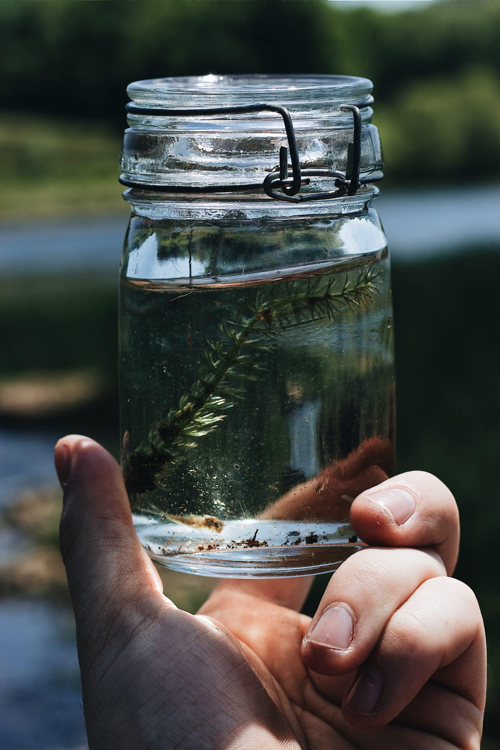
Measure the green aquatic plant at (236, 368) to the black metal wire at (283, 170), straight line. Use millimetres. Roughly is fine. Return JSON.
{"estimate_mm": 52}
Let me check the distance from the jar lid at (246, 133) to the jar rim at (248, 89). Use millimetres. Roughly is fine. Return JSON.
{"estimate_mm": 14}
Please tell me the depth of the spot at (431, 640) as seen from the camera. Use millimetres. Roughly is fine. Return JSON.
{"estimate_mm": 273}
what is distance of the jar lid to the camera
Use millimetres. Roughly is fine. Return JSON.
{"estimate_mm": 275}
